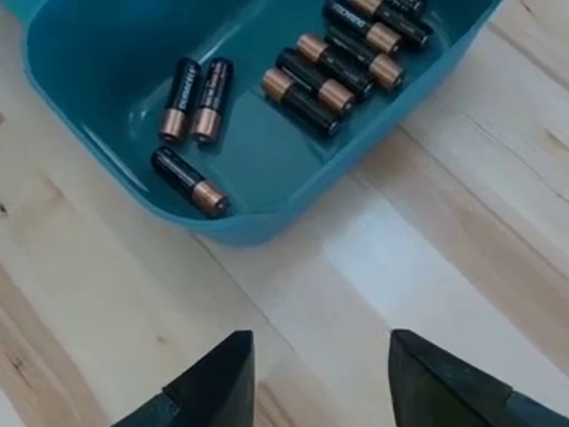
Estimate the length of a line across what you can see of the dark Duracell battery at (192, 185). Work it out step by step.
Real size ≈ 5.0 cm
Edges: (156, 153), (223, 212)
Size in pixels = √((223 − 156)² + (212 − 153)²) = 89 px
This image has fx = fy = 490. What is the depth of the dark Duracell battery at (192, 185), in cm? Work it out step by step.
Depth = focal length × real size ÷ size in pixels = 490 × 5.0 ÷ 89 = 27.5 cm
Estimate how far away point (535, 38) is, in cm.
26.4
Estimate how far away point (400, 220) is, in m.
0.25
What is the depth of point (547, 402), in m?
0.22
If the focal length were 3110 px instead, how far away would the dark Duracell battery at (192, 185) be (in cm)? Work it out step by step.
Depth = focal length × real size ÷ size in pixels = 3110 × 5.0 ÷ 89 = 174.7 cm
